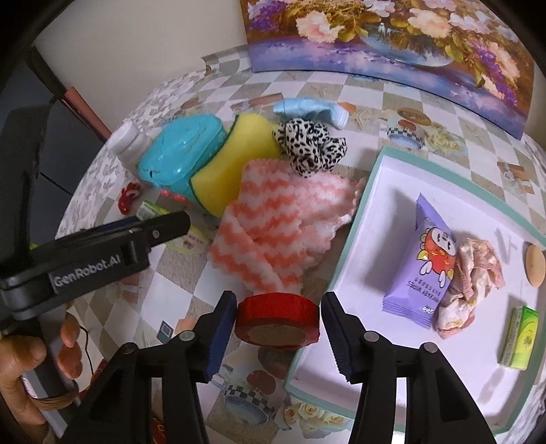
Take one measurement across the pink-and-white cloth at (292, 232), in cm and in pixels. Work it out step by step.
Real span ≈ 8.4 cm
Opposite edges: (229, 204), (328, 249)
Span in the image = √((328 - 229)² + (249 - 204)²) = 109 px
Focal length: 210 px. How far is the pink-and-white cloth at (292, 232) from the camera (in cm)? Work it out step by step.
Depth = focal length × real span / span in the image = 210 × 8.4 / 109 = 16.2 cm
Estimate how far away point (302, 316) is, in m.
0.10
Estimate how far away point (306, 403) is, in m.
0.14
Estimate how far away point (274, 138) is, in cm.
17.8
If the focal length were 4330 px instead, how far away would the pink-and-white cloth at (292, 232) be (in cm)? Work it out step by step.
Depth = focal length × real span / span in the image = 4330 × 8.4 / 109 = 333.7 cm
